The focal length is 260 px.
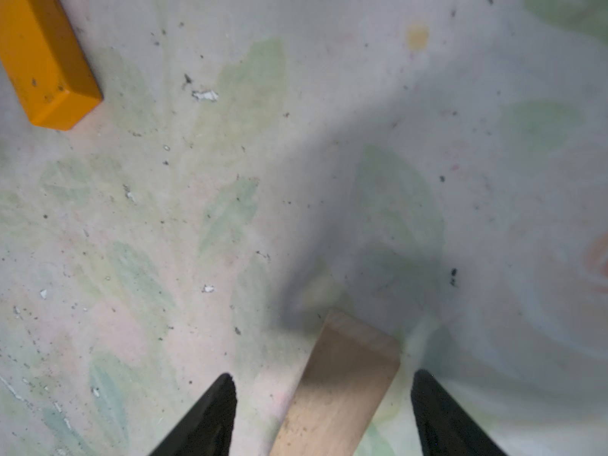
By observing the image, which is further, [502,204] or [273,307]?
[273,307]

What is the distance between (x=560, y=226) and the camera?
0.08 metres

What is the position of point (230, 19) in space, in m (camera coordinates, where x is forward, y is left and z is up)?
(0.104, 0.028, 0.075)

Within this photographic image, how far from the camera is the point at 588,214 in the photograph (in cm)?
7.7

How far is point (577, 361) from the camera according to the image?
83mm

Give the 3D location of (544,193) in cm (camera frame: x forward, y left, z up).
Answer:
(7.9, -7.8, 1.0)

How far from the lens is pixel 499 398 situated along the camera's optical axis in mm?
92

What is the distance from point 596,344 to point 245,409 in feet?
0.48

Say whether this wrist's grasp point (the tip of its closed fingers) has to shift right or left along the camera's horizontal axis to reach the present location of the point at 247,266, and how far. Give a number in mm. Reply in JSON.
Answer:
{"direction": "left", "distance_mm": 31}

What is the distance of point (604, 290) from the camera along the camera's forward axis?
78 millimetres

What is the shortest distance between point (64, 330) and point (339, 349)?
172 mm

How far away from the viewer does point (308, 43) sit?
9.6cm

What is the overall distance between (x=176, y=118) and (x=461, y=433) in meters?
0.14

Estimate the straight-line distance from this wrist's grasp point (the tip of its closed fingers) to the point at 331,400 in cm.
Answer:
1.2

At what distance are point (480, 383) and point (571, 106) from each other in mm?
93

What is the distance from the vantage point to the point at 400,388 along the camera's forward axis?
102mm

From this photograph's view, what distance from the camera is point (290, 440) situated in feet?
0.35

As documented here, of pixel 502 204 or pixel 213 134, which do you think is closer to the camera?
pixel 502 204

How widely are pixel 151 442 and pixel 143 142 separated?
159 millimetres

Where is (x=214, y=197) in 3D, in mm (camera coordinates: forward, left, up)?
(117, 39, 12)

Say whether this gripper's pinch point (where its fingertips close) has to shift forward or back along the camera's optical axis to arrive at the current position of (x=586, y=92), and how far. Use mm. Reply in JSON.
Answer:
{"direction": "back", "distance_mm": 20}

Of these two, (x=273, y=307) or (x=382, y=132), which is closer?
(x=382, y=132)

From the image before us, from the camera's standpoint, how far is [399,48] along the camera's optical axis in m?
0.09

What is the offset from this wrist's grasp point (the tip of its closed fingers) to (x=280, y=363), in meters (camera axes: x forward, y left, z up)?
(0.025, 0.017, -0.006)

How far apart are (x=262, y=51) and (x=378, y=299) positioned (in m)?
0.10
